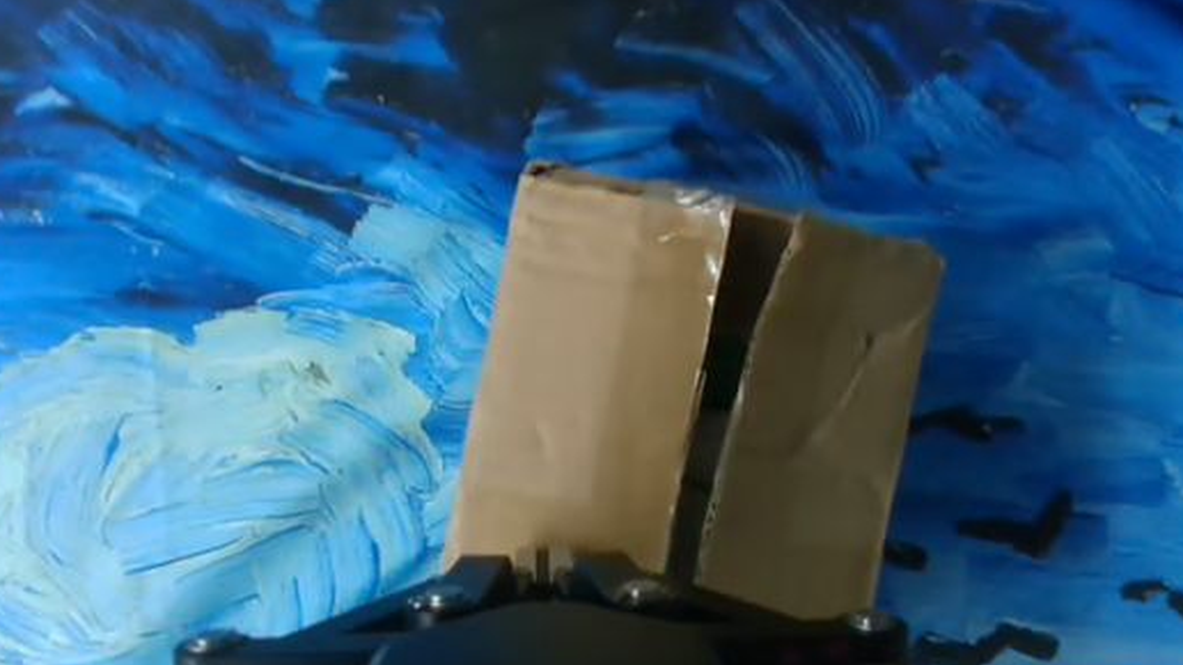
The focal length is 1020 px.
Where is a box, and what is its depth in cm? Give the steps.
Location: (709, 329)
Opposite edges: (485, 358), (901, 442)
Apparent span = sqrt((901 - 485)^2 + (442 - 358)^2) = 424 px
Physical span: about 11.0 cm
Depth = focal length * physical span / apparent span = 1020 * 11.0 / 424 = 26.5 cm
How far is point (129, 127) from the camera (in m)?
0.40
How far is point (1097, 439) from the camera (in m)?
0.41
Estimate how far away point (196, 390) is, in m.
0.40
